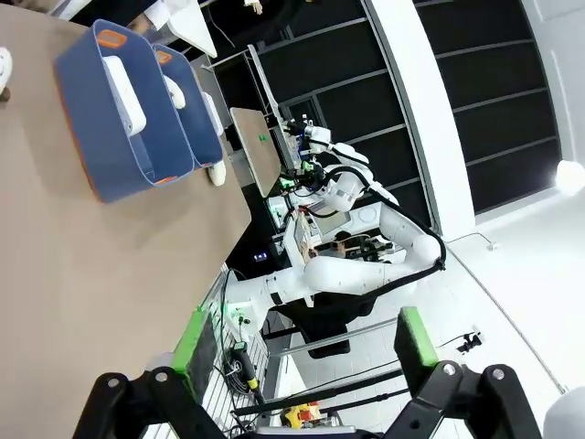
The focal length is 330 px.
- nearest to cam (point (x=408, y=194)|point (x=109, y=261)): Point (x=109, y=261)
- camera range to point (x=146, y=283): 48.4 cm
- point (x=363, y=359) depth (from camera): 284.8 cm
- point (x=384, y=45) camera range: 379.2 cm
- camera range to point (x=288, y=278): 105.2 cm
- point (x=161, y=93) distance from viewpoint: 54.8 cm
